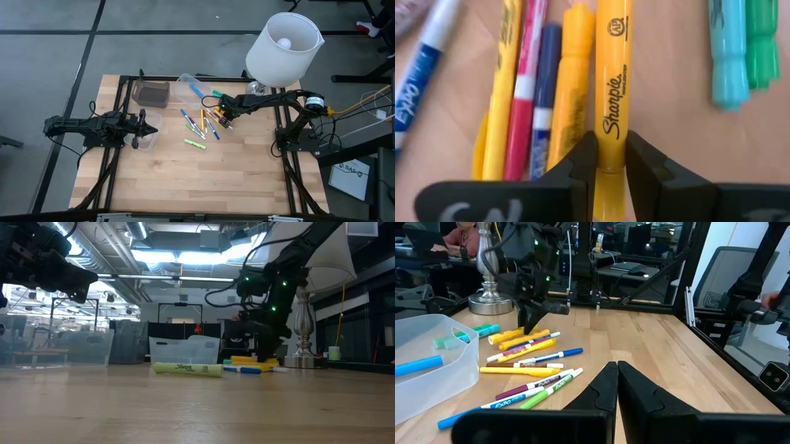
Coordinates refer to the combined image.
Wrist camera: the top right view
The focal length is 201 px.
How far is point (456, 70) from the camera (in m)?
0.116
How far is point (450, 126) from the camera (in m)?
0.117
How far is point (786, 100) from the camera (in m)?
0.130
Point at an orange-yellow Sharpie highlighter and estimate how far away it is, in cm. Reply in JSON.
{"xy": [612, 73], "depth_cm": 9.2}
